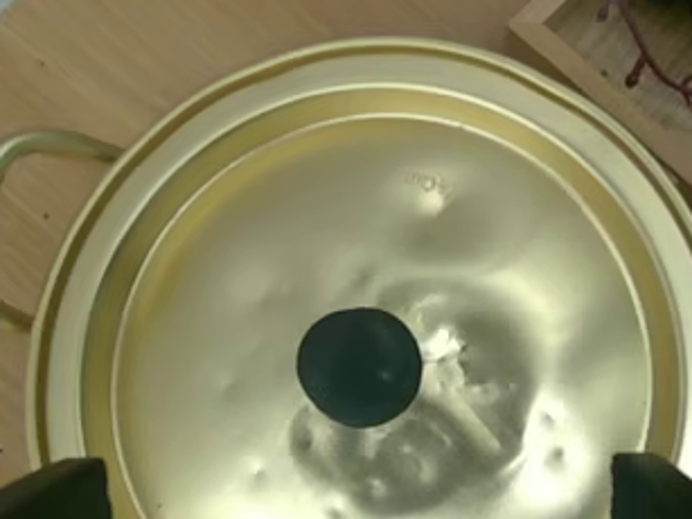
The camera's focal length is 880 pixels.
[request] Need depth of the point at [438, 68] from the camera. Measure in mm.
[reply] 225 mm
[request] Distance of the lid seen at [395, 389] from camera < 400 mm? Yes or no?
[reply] yes
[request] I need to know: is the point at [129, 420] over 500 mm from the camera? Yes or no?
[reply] no
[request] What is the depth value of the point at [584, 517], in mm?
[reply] 199 mm
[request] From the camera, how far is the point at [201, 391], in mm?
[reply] 223 mm
